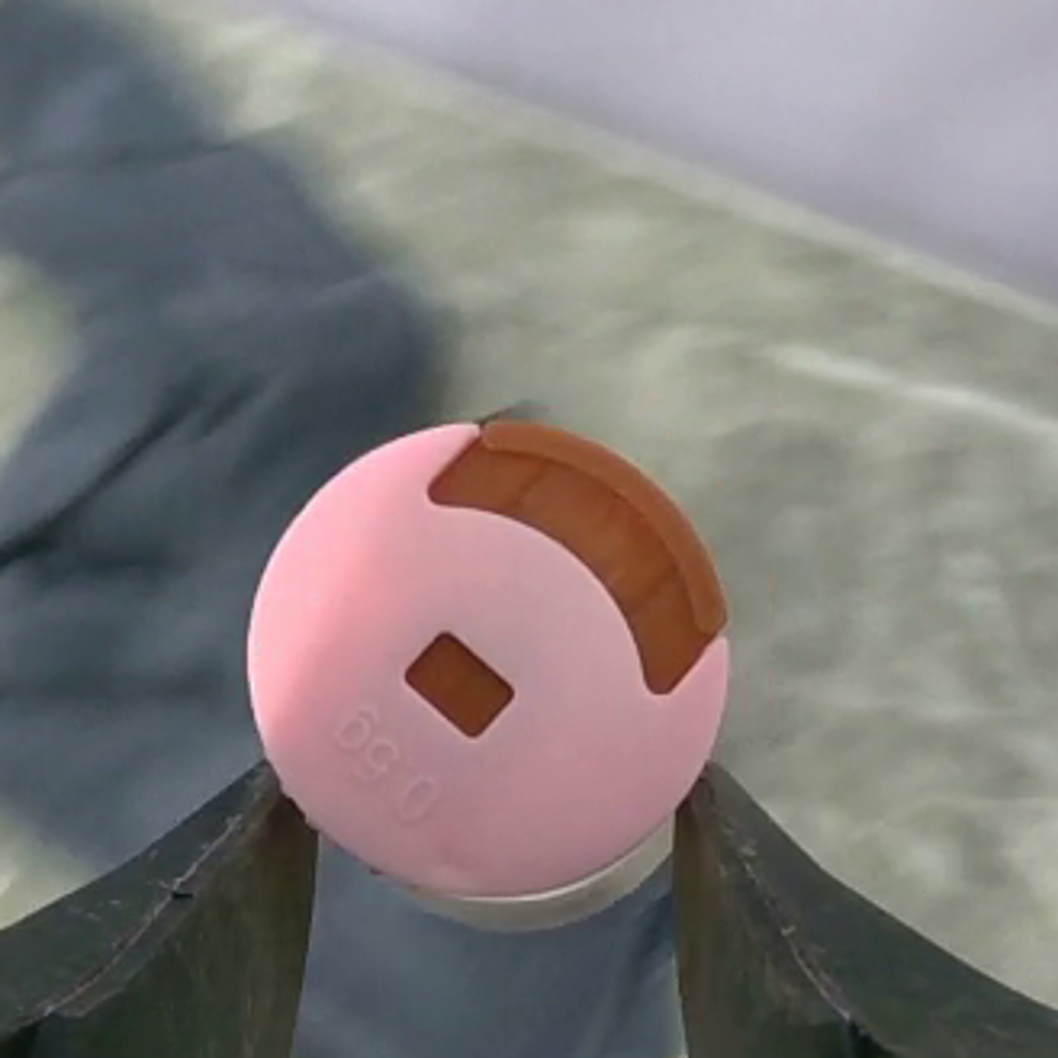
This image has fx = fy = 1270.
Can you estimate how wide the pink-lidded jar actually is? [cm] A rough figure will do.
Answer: 5
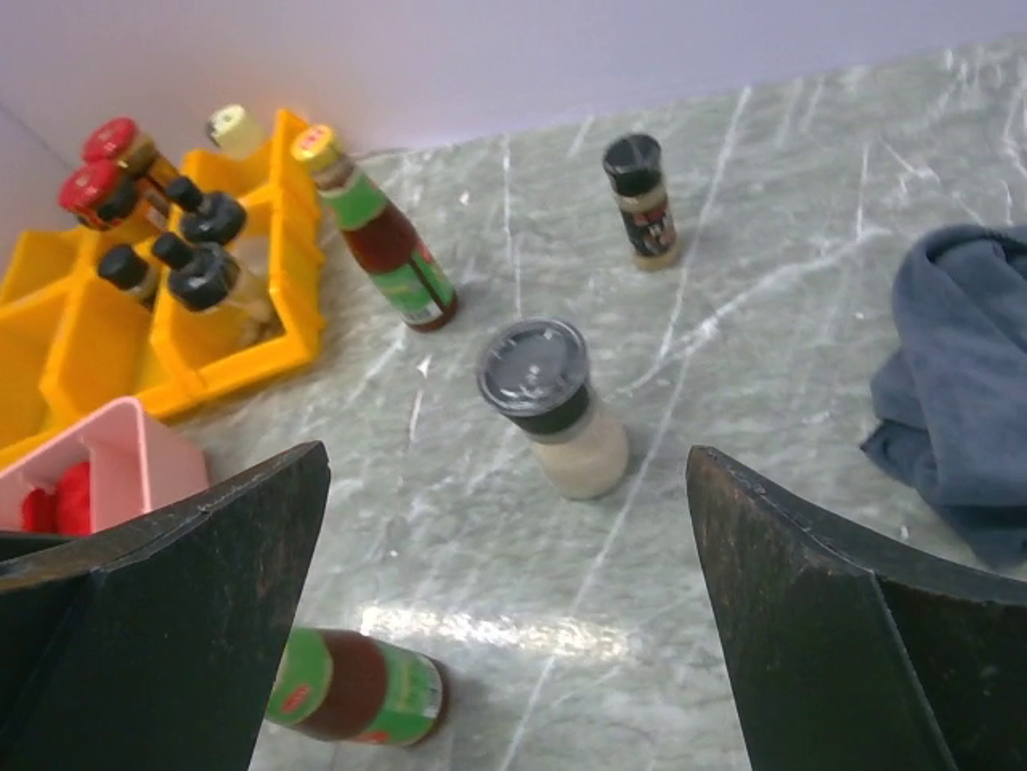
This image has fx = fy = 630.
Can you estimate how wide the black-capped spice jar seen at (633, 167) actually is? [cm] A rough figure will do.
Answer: 4
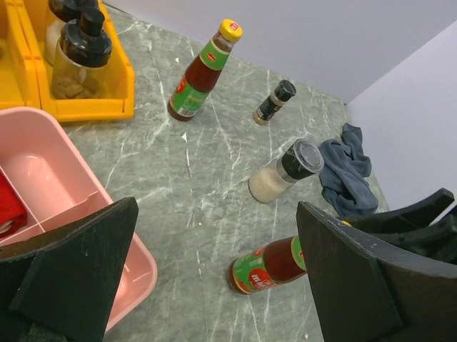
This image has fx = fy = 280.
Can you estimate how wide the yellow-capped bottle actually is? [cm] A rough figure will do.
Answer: 5
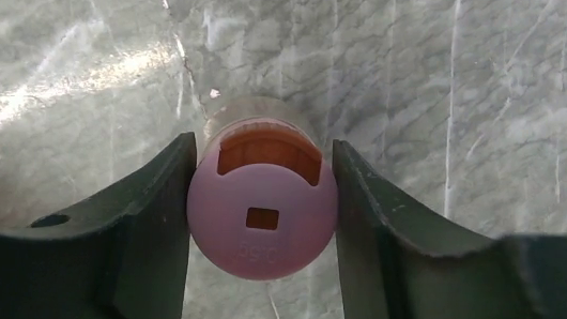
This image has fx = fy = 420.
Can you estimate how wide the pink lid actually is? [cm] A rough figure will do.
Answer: 4
